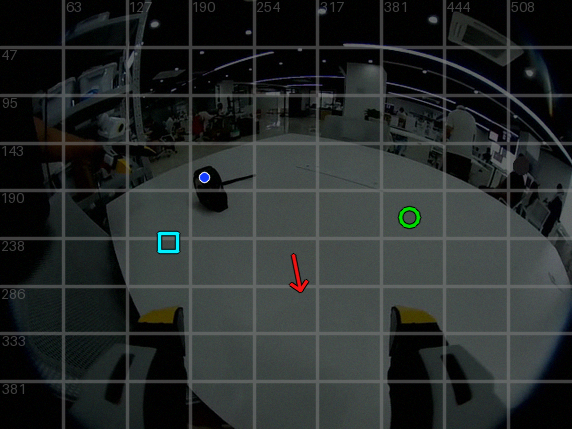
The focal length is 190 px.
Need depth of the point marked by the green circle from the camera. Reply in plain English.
The depth at the point marked by the green circle is 38.4 centimetres.

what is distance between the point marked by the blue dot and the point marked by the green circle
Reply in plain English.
As the crow flies, the point marked by the blue dot to the point marked by the green circle is 47.7 centimetres.

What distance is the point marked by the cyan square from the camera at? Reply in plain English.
From where the picture was taken, the point marked by the cyan square is about 30.5 centimetres away.

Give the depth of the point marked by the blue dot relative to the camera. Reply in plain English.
The point marked by the blue dot appears at a camera distance of 36.9 centimetres.

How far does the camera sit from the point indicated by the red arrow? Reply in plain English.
The camera is separated from the point indicated by the red arrow by 23.7 centimetres.

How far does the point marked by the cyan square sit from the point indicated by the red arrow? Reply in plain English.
Straight-line distance, the point indicated by the red arrow to the point marked by the cyan square: 25.8 centimetres.

